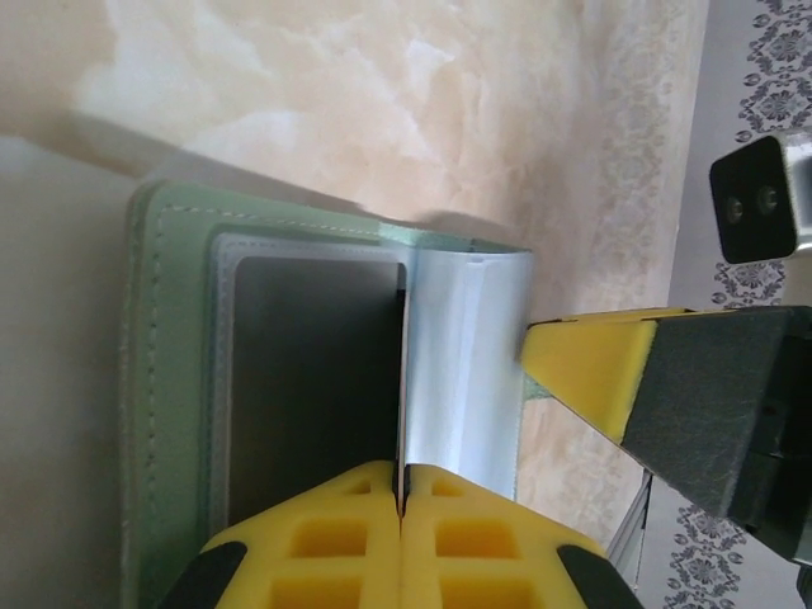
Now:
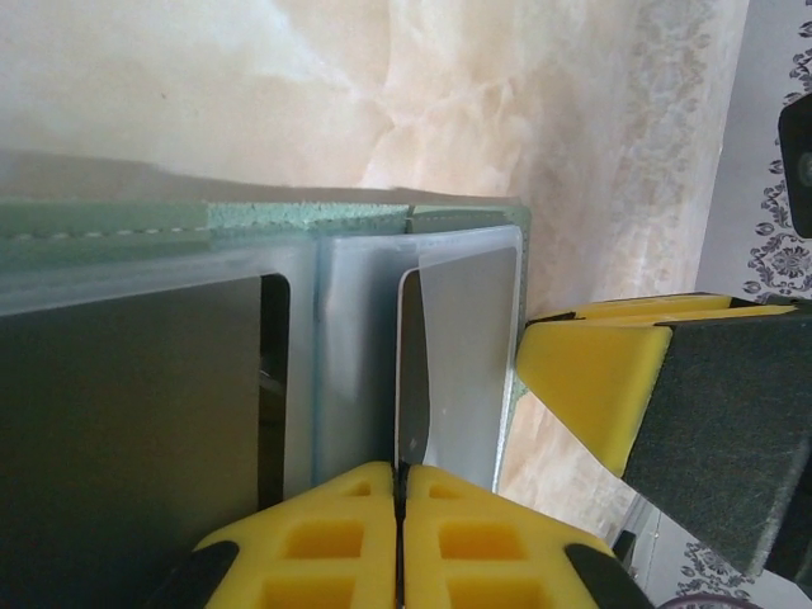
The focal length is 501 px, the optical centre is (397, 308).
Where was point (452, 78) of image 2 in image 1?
[492, 165]
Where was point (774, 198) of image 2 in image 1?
[725, 272]
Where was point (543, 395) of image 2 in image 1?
[546, 386]
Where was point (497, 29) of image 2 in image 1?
[518, 136]
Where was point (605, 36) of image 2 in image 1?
[585, 139]
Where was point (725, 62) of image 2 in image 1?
[676, 159]
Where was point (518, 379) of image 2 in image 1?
[525, 381]
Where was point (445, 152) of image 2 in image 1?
[487, 211]
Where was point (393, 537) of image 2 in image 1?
on the gripper
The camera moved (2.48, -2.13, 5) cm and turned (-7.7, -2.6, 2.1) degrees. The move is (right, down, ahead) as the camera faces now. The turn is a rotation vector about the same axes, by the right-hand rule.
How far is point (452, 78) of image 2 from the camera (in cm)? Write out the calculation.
Same point in image 1: (492, 165)
Lens distortion: small
Without the rotation = (492, 165) rotated by (7.7, 2.6, -2.1) degrees = (514, 83)
Parallax in x = 514 − 452 = 62 px
Pixels from centre = 514 − 397 = 117 px
Depth = (focal length × move right − pixels from centre × move ahead) / parallax = (501 × 2.48 − 117 × 5) / 62 = (1242.48 − 585) / 62 = 657.48 / 62 = 10.6 cm
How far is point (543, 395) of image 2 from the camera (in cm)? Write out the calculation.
Same point in image 1: (546, 386)
Lens distortion: small
Without the rotation = (546, 386) rotated by (7.7, 2.6, -2.1) degrees = (571, 313)
Parallax in y = 313 − 395 = -82 px
Pixels from centre = 313 − 308 = 5 px
Depth = (focal length × move down − pixels from centre × move ahead) / parallax = (501 × (-2.13) − 5 × 5) / (-82) = (-1067.13 − 25) / (-82) = -1092.13 / (-82) = 13.3 cm
